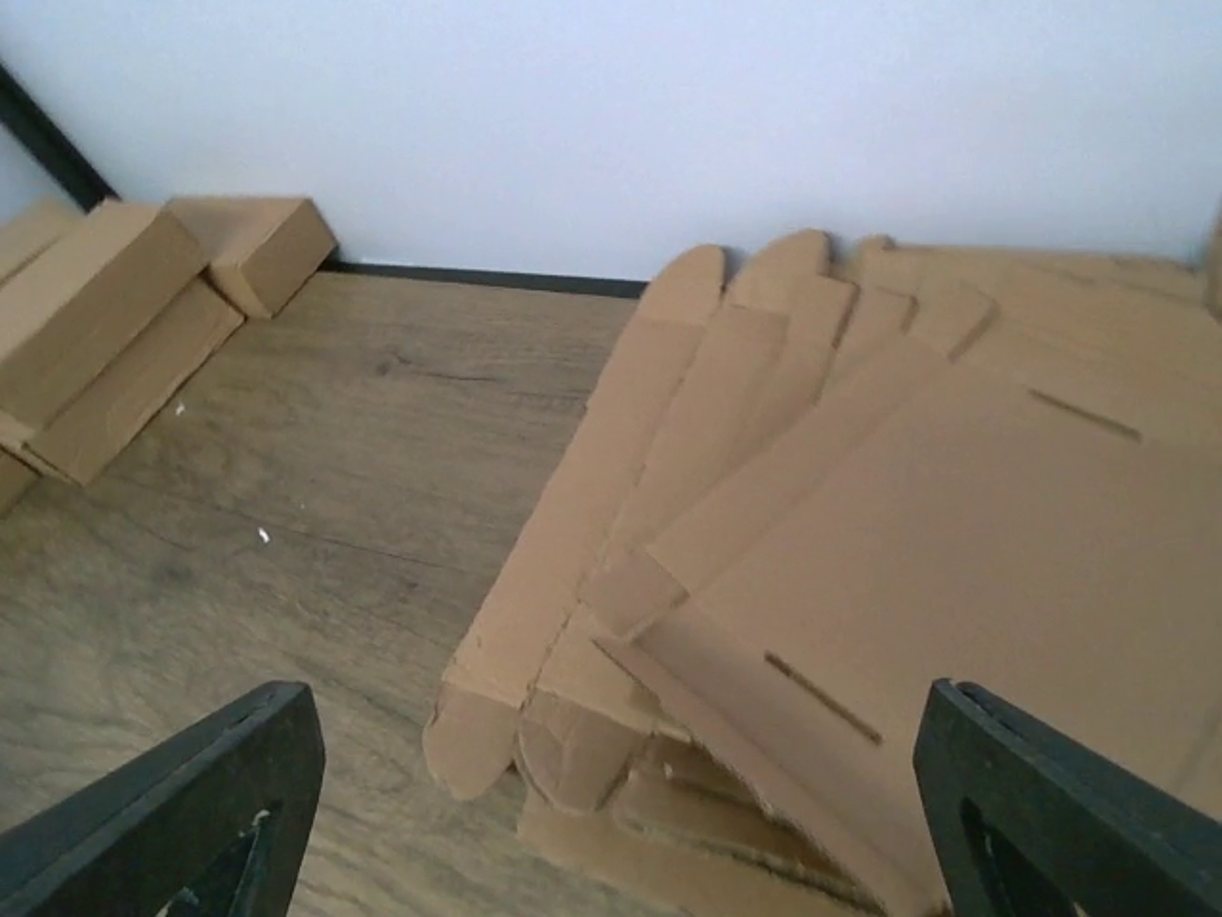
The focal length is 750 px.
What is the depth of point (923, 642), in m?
0.288
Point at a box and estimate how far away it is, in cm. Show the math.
Location: (264, 243)
Opposite edges: (208, 265), (314, 204)
Size in pixels = sqrt((314 - 208)**2 + (265 - 204)**2) = 122 px
Real size ~ 10.0 cm
Distance from the camera = focal length * real size / size in pixels = 750 * 10.0 / 122 = 61.5 cm
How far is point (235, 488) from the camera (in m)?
0.502
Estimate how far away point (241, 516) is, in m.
0.483
